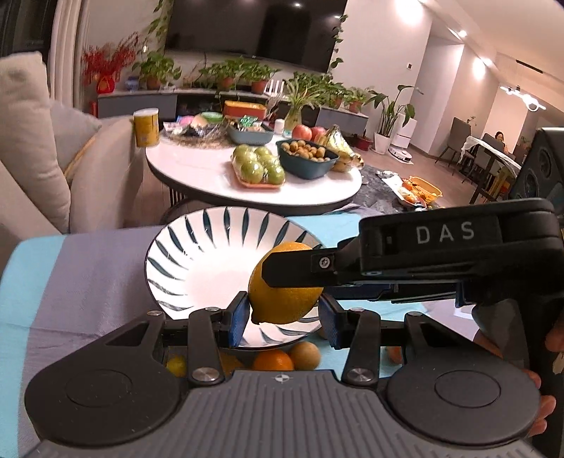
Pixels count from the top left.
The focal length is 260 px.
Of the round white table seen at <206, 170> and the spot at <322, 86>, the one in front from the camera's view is the round white table seen at <206, 170>.
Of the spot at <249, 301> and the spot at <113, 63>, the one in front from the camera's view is the spot at <249, 301>.
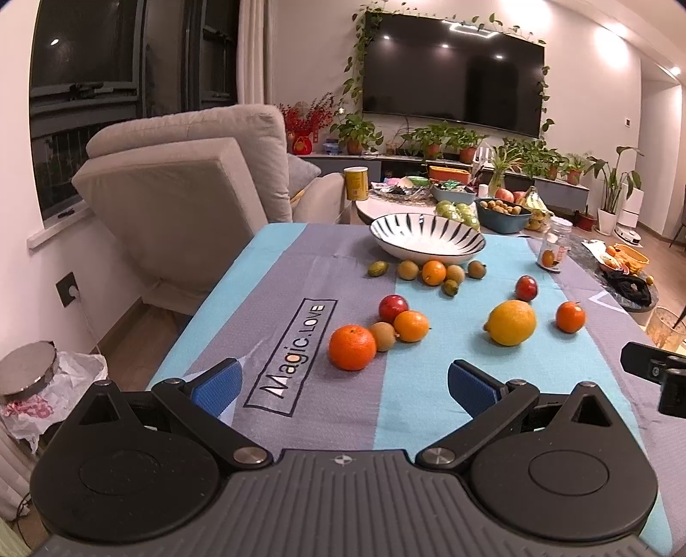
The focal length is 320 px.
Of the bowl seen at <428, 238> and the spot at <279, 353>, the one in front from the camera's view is the spot at <279, 353>.
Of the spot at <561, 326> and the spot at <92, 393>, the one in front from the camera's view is the spot at <92, 393>.
